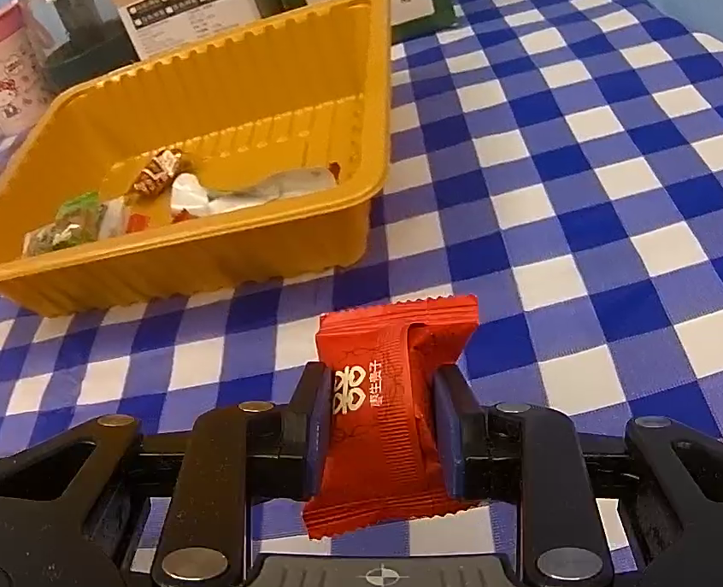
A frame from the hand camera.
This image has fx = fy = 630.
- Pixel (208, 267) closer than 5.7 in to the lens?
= no
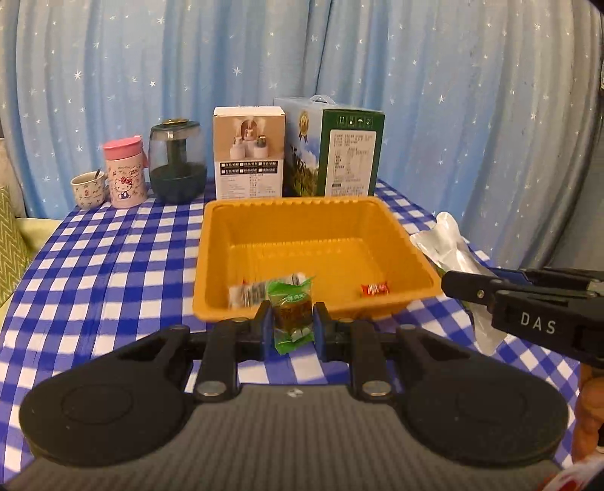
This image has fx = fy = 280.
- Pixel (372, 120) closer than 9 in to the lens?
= no
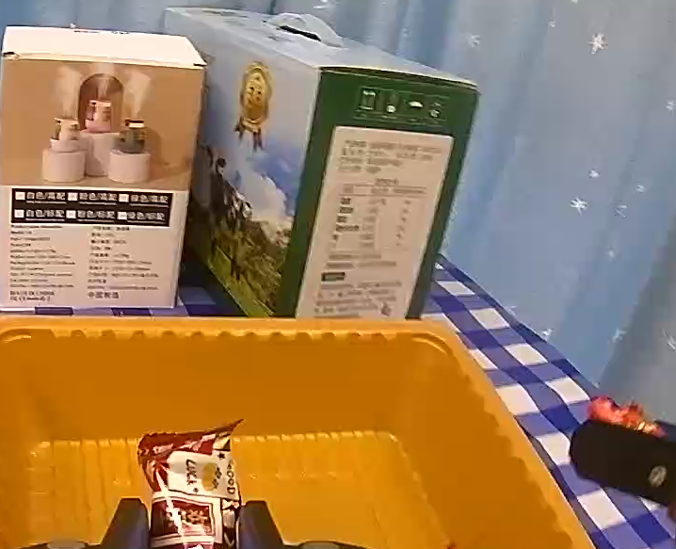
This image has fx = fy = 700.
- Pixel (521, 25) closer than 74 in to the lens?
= yes
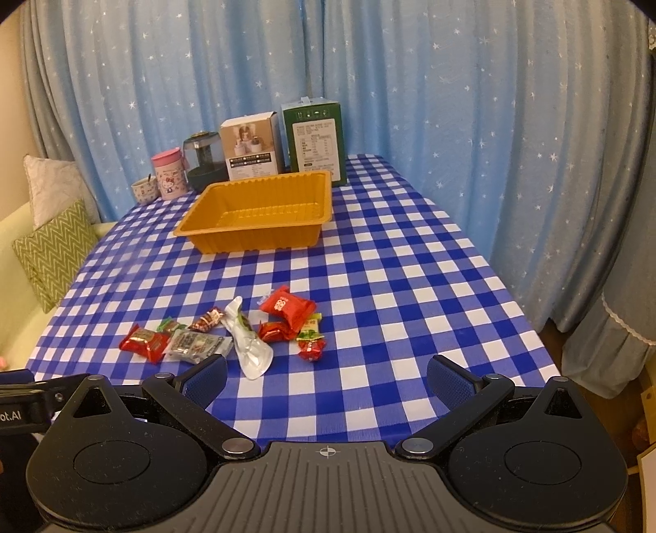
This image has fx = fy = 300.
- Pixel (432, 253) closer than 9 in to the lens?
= no
